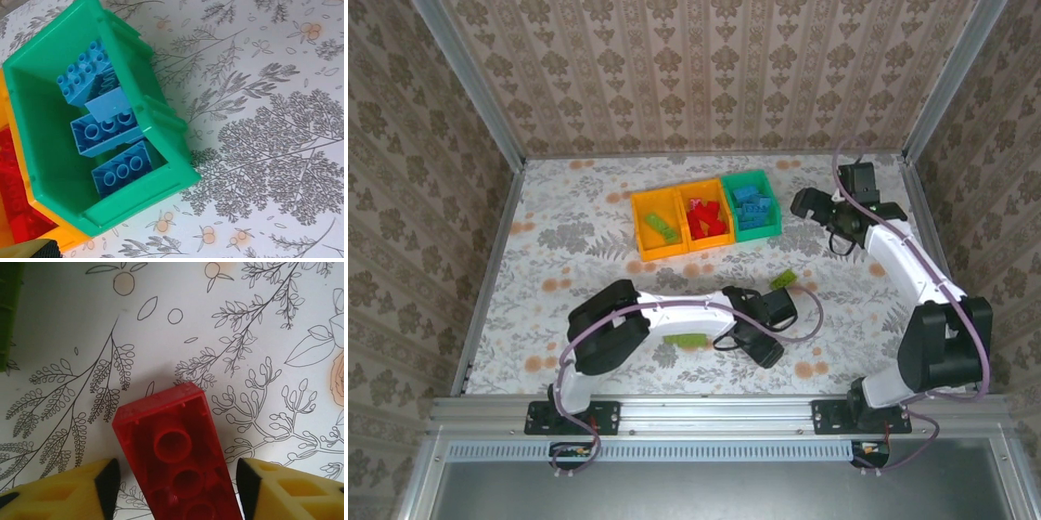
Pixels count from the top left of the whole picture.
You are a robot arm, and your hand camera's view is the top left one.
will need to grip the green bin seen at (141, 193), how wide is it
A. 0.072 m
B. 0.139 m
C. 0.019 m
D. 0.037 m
B.
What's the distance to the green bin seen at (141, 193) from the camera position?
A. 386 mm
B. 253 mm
B.
